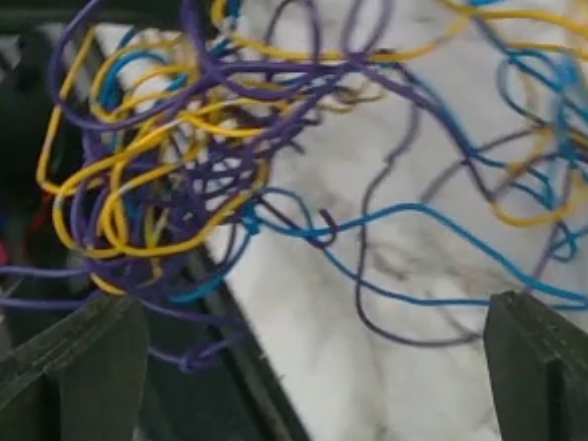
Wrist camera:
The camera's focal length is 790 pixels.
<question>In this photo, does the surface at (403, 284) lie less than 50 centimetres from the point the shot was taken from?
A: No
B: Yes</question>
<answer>B</answer>
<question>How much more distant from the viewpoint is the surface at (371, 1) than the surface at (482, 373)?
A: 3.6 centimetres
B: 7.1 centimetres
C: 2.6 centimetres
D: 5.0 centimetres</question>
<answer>B</answer>
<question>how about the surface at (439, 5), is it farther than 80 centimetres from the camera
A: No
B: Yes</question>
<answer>A</answer>
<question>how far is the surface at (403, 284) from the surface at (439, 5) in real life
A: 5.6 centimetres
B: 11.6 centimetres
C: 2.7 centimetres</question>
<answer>B</answer>
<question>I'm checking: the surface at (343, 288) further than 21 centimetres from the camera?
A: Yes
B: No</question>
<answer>A</answer>
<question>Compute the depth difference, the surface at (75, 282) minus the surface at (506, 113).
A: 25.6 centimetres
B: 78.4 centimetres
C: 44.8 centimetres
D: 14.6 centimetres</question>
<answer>D</answer>
